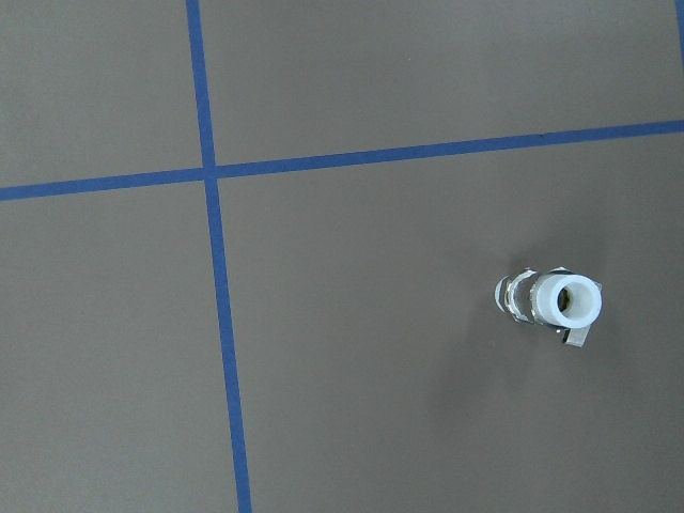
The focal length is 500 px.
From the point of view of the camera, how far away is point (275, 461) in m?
0.393

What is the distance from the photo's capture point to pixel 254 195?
39.5 centimetres

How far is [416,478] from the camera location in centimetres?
39.7

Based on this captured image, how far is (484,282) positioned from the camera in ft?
1.319

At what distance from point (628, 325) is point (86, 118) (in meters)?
0.468

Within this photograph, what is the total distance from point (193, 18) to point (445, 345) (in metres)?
0.330

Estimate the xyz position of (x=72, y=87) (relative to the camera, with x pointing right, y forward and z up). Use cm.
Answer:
(-21.3, 39.1, 13.5)

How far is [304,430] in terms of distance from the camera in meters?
0.394

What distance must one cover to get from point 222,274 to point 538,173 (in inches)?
10.55

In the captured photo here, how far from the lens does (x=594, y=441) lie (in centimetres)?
40.4

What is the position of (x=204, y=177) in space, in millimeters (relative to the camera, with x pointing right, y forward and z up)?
(-109, 394, 64)

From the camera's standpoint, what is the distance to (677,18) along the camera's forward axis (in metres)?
0.413

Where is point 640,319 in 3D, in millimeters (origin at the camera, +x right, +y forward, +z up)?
(246, 407, -50)

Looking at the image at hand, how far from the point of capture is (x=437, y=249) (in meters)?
0.401

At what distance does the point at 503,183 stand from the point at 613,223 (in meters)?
0.098

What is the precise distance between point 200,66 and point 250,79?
0.041 metres

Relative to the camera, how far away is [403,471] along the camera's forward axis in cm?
39.7

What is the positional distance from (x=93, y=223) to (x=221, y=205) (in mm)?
101
